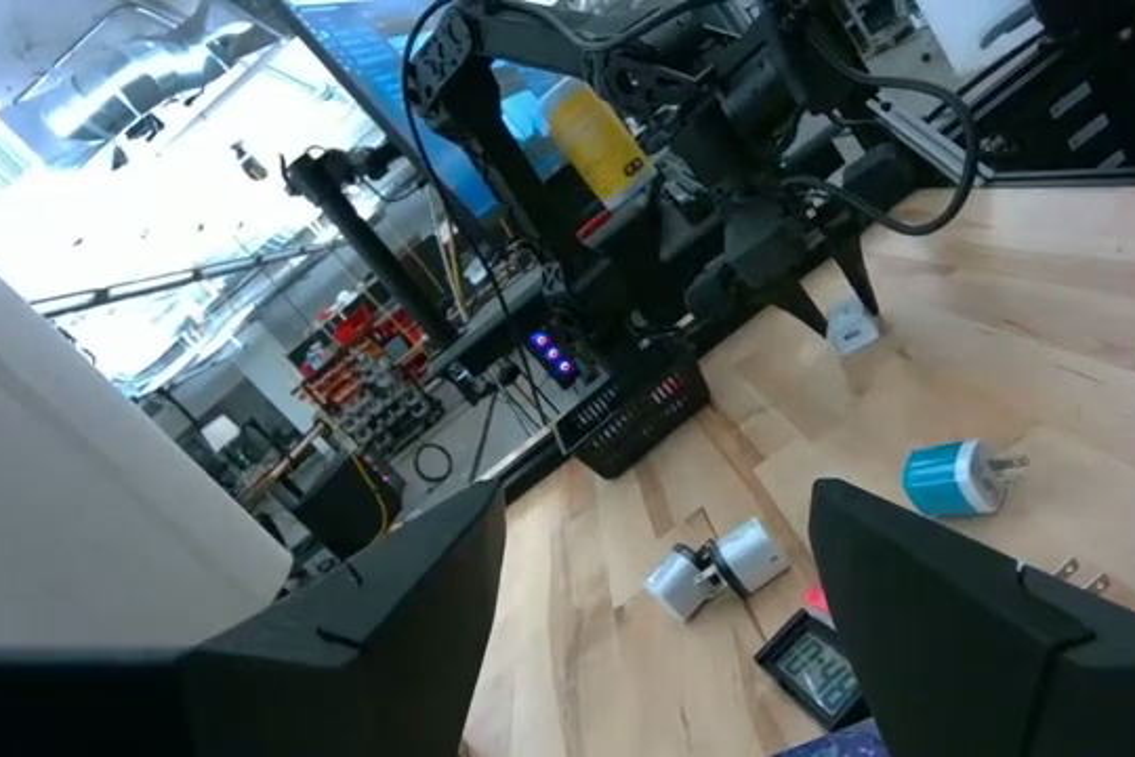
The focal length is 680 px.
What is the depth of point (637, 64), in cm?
47.2
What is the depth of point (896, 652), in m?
0.08
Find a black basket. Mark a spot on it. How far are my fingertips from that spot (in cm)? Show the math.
Where the fingertips would meet: at (661, 504), depth ≈ 11.0 cm
Black basket: at (650, 396), depth ≈ 61.6 cm
Forward = object depth − fingertip depth = 61.6 − 11.0 = 50.6 cm
Right of the fingertips ≈ 3.7 cm
Down from the fingertips ≈ -0.9 cm
Total distance = √(forward² + right² + down²) = √(50.6² + 3.7² + (-0.9)²) = 50.7 cm
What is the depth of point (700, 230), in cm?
101.6
